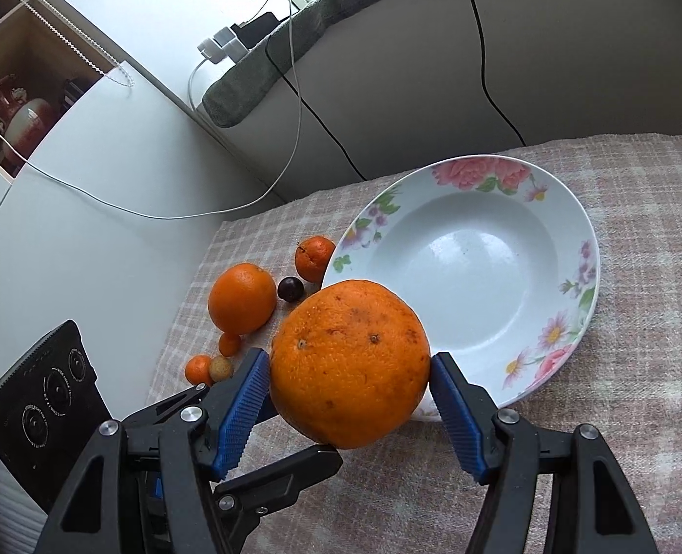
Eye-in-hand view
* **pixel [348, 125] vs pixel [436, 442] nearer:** pixel [436, 442]
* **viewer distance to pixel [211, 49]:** 13.4 inches
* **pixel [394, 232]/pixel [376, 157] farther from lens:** pixel [376, 157]
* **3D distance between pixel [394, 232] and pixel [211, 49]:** 16.8 inches
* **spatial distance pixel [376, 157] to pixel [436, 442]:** 15.7 inches
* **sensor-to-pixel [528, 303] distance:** 5.6 inches
